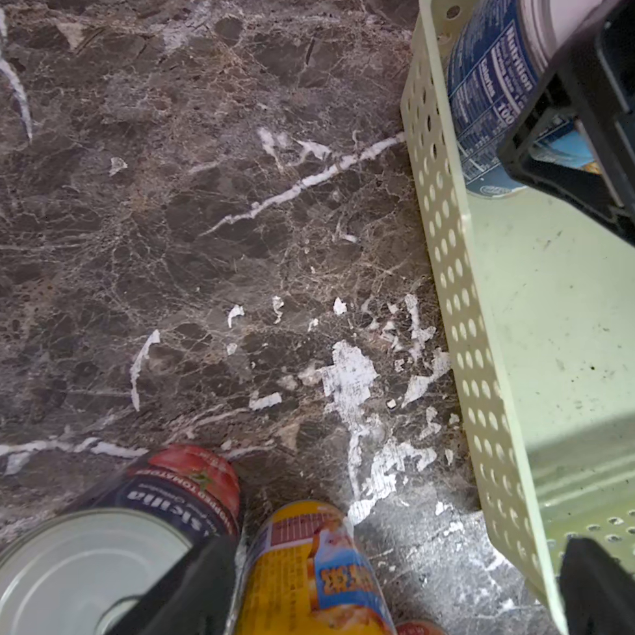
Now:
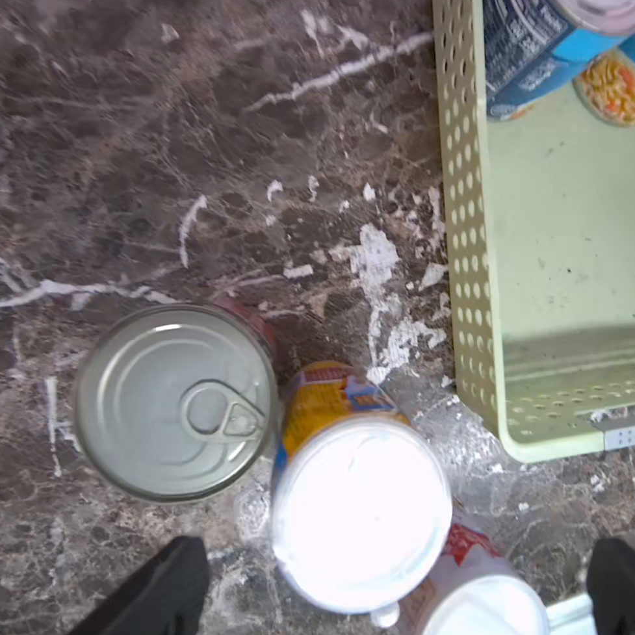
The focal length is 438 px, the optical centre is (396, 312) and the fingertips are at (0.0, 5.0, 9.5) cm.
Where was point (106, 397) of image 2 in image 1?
out of view
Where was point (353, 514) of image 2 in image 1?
out of view
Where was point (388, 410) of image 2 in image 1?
[360, 605]
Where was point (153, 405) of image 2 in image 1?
out of view
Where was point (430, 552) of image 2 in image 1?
out of view
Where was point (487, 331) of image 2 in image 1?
[513, 471]
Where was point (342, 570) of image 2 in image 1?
out of view
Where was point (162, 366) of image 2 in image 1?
[75, 585]
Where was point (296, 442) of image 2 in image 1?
out of view
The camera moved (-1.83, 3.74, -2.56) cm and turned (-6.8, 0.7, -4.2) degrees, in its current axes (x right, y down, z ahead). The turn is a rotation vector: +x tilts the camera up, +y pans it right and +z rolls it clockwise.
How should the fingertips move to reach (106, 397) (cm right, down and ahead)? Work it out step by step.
Same point in image 1: out of view, so can't triangulate
Estimated depth ≈ 16.6 cm
Right of the camera ≈ -11.0 cm
Down from the camera ≈ 3.0 cm
Offset = (right, down, depth) − fingertips = (-11.0, 3.0, 16.6) − (0.0, 5.0, 9.5) = (-11.0, -2.0, 7.1) cm
Would the fingertips close on that exact spot? no
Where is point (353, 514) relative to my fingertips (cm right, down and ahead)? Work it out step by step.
Same point in image 1: out of view, so can't triangulate
Estimated depth ≈ 15.5 cm
Right of the camera ≈ -1.5 cm
Down from the camera ≈ 6.7 cm
Offset = (right, down, depth) − fingertips = (-1.5, 6.7, 15.5) − (0.0, 5.0, 9.5) = (-1.5, 1.7, 6.0) cm
Would the fingertips close on that exact spot? no
